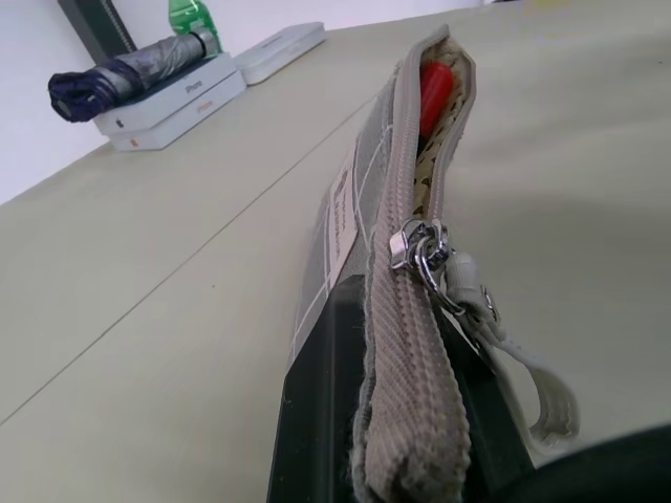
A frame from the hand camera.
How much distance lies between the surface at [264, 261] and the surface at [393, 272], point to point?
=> The distance is about 19.4 centimetres.
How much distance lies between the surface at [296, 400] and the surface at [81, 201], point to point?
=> The distance is about 47.2 centimetres.
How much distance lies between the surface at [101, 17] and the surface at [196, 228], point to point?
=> The distance is about 73.7 centimetres.
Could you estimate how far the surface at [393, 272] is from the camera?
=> About 7.1 centimetres from the camera.
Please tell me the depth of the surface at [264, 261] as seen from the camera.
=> Close to 25.8 centimetres.
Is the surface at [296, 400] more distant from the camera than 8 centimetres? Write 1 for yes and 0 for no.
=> 0
